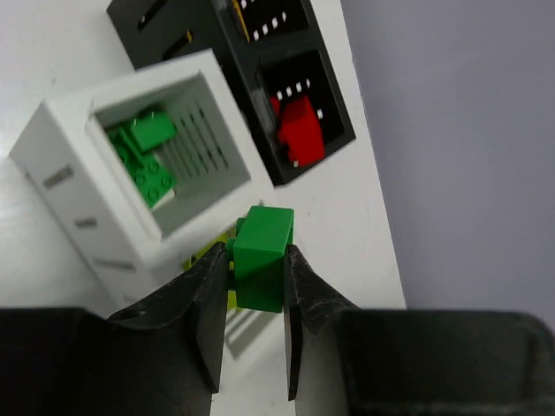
camera range to the point at column 243, row 319 (inches): 9.9
the point at column 406, row 24 rearward offset from the point at column 152, row 228 (inches): 14.6
sensor-to-point at column 475, row 156 distance (inches): 21.2
depth difference (the point at column 344, row 162 farther than the point at column 151, row 130) (inches): 11.0
